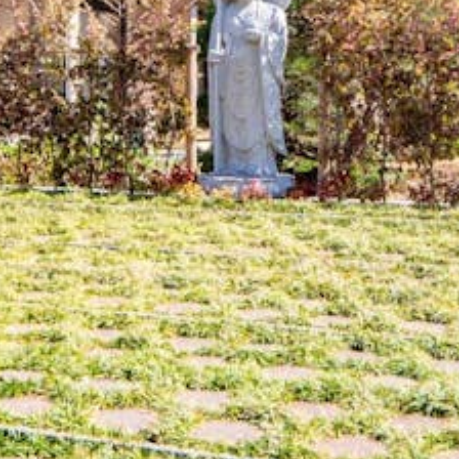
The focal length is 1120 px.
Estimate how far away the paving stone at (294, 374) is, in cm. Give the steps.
Opposite edges: (263, 372), (319, 372)
Actual size ≈ 22.9 cm
Apparent size = 319 - 263 = 56 px
Depth = focal length · actual size / apparent size = 1120 · 22.9 / 56 = 458.0 cm
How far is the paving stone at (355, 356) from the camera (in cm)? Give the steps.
Opposite edges: (334, 353), (382, 358)
Actual size ≈ 20.5 cm
Apparent size = √((382 - 334)² + (358 - 353)²) = 48 px
Depth = focal length · actual size / apparent size = 1120 · 20.5 / 48 = 478.3 cm
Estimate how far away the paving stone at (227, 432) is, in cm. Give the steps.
Opposite edges: (191, 434), (262, 434)
Actual size ≈ 23.8 cm
Apparent size = 262 - 191 = 71 px
Depth = focal length · actual size / apparent size = 1120 · 23.8 / 71 = 375.4 cm
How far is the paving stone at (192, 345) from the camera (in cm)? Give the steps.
Opposite edges: (169, 342), (215, 342)
Actual size ≈ 21.1 cm
Apparent size = 215 - 169 = 46 px
Depth = focal length · actual size / apparent size = 1120 · 21.1 / 46 = 513.7 cm
